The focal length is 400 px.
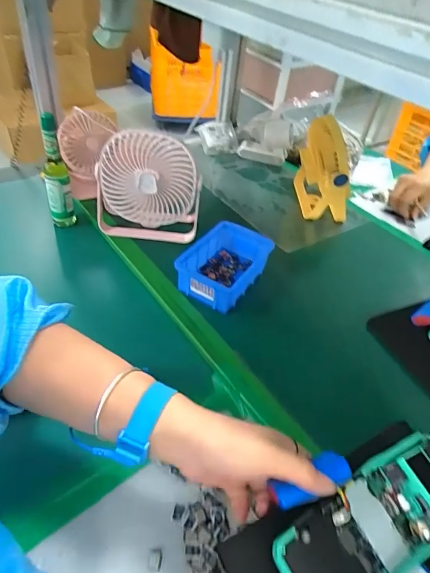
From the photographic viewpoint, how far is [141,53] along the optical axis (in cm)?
233.1

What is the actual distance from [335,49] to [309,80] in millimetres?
788

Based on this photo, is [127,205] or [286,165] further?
[286,165]

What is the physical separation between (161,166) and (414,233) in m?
0.536

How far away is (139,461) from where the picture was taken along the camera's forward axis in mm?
319

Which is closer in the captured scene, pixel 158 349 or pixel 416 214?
pixel 158 349

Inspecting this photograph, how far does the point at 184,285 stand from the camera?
568 millimetres

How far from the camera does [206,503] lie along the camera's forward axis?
0.391 m

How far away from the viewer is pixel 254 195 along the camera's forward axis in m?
0.815

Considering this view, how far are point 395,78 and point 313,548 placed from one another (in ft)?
1.144

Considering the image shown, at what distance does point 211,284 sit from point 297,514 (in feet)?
0.951

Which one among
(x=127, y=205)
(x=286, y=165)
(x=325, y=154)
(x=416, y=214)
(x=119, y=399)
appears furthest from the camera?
(x=286, y=165)

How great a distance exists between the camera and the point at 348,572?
31.5cm

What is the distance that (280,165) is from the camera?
3.035 feet

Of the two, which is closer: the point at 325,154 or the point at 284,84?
the point at 325,154

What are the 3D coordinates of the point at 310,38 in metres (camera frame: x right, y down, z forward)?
(0.068, -0.176, 0.284)

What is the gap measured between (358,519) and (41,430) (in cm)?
32.7

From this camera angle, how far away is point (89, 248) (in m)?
0.664

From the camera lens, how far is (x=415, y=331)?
1.845ft

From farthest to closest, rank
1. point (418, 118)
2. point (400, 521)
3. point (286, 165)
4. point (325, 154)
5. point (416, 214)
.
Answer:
point (418, 118) > point (286, 165) > point (416, 214) > point (325, 154) > point (400, 521)

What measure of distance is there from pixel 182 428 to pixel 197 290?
269 mm

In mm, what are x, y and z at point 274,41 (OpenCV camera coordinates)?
(46, -192, 313)

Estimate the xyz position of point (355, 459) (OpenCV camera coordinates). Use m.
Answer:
(0.138, 0.171, 0.394)
